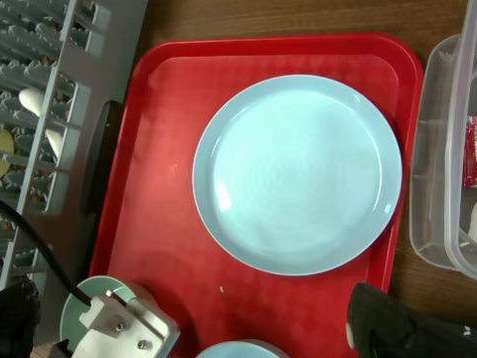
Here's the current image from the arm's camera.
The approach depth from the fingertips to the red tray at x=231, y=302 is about 17 cm.
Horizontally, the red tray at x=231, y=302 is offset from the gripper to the right.
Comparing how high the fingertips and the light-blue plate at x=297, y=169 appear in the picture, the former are lower.
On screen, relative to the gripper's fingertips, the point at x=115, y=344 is lower.
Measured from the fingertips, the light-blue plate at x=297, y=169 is 24 cm away.
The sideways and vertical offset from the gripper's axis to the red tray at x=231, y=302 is 4 cm right and 17 cm down.
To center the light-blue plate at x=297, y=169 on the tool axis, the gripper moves 10 cm right and 5 cm down.
